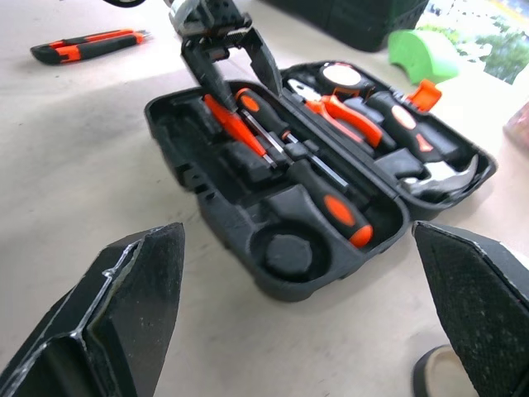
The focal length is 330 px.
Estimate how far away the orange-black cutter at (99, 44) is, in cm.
40.8
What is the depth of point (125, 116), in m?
0.330
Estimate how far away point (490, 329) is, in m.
0.066
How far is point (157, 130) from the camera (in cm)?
28.9
